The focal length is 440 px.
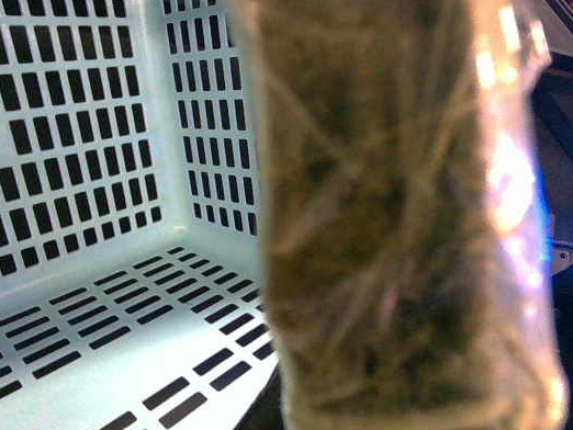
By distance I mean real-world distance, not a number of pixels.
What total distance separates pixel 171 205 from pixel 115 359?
14.1 centimetres

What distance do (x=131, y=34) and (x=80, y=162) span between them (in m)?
0.096

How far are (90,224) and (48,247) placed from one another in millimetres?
32

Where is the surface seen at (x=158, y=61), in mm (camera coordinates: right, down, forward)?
(-93, -111, 317)

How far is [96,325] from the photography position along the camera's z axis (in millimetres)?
273

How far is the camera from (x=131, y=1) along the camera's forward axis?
0.297 metres

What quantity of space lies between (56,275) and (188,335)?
112 mm

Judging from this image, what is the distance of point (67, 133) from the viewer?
0.958 ft

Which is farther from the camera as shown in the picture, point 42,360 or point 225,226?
point 225,226

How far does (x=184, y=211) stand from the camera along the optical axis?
36.1 cm

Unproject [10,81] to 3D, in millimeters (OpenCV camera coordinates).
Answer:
(-168, -81, 266)

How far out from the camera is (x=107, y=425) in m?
0.215

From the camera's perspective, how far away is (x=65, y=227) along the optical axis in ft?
1.014

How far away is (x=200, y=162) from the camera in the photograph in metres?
0.326

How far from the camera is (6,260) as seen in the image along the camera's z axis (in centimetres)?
28.6

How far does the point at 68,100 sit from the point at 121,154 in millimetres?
51

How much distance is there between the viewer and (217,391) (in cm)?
23.3

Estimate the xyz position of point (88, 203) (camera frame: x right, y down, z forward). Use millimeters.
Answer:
(-144, -8, 320)

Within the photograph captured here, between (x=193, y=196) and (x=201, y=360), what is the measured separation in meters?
0.140

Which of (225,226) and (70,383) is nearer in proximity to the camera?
(70,383)
